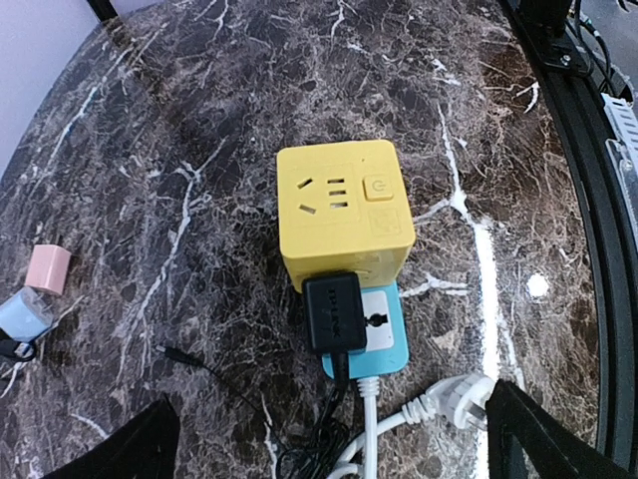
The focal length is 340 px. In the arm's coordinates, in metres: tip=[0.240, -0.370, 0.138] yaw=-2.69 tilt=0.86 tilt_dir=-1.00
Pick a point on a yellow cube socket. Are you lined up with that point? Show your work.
Yellow cube socket: at (344, 214)
Where the gripper would land if lowered straight down: (343, 403)
Error right in the image ≈ 0.009 m
Error up in the image ≈ 0.083 m
Image right, in the arm's axes = (cos(yaw), sin(yaw)) = (cos(-2.69), sin(-2.69)) = (-0.900, -0.436)
Image up, in the arm's axes = (-sin(yaw), cos(yaw)) = (0.436, -0.900)
Move = error right · image right + error up · image up = 0.009 · (-0.900, -0.436) + 0.083 · (0.436, -0.900) = (0.028, -0.079) m
Target = tip + move = (0.240, -0.370) + (0.028, -0.079) = (0.268, -0.449) m
Distance to move = √(0.028² + (-0.079)²) = 0.084 m
Lined up (within 0.02 m)? 0.084 ≥ 0.02, so no
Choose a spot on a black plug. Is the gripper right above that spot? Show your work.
Black plug: at (336, 312)
Where the gripper would land if lowered straight down: (343, 403)
Error right in the image ≈ 0.003 m
Error up in the image ≈ 0.043 m
Image right, in the arm's axes = (cos(yaw), sin(yaw)) = (cos(-2.69), sin(-2.69)) = (-0.900, -0.436)
Image up, in the arm's axes = (-sin(yaw), cos(yaw)) = (0.436, -0.900)
Move = error right · image right + error up · image up = 0.003 · (-0.900, -0.436) + 0.043 · (0.436, -0.900) = (0.016, -0.040) m
Target = tip + move = (0.240, -0.370) + (0.016, -0.040) = (0.256, -0.410) m
Distance to move = √(0.016² + (-0.040)²) = 0.043 m
Lined up (within 0.02 m)? 0.043 ≥ 0.02, so no
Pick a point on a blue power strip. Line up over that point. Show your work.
Blue power strip: at (379, 344)
Where the gripper would land if lowered straight down: (343, 403)
Error right in the image ≈ 0.023 m
Error up in the image ≈ 0.033 m
Image right, in the arm's axes = (cos(yaw), sin(yaw)) = (cos(-2.69), sin(-2.69)) = (-0.900, -0.436)
Image up, in the arm's axes = (-sin(yaw), cos(yaw)) = (0.436, -0.900)
Move = error right · image right + error up · image up = 0.023 · (-0.900, -0.436) + 0.033 · (0.436, -0.900) = (-0.006, -0.040) m
Target = tip + move = (0.240, -0.370) + (-0.006, -0.040) = (0.234, -0.410) m
Distance to move = √((-0.006)² + (-0.040)²) = 0.040 m
Lined up before moving (within 0.02 m)? 0.040 ≥ 0.02, so no
